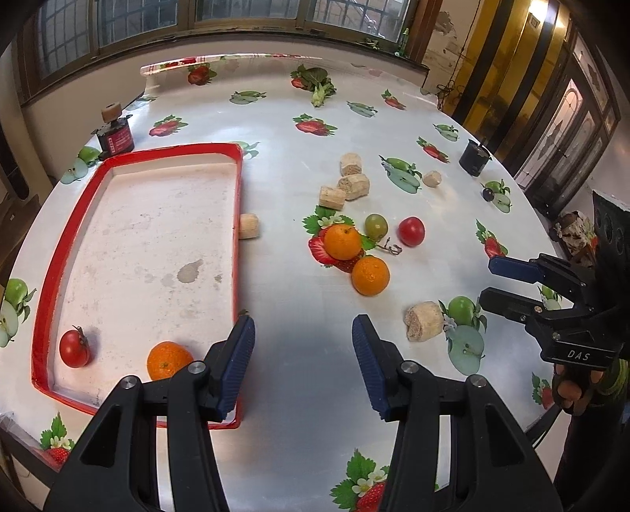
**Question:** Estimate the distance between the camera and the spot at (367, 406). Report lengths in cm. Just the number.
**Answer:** 16

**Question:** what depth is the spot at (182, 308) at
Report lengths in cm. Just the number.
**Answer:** 18

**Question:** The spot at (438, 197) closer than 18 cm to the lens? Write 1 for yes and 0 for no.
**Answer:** 0

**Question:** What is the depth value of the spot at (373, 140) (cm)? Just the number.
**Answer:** 40

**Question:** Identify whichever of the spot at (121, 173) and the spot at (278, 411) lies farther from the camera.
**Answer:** spot at (121, 173)

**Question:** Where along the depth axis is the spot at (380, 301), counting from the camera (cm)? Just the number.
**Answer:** 22

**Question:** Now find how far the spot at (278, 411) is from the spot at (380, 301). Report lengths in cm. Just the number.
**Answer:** 13

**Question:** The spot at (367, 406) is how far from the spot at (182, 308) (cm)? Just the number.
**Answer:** 17

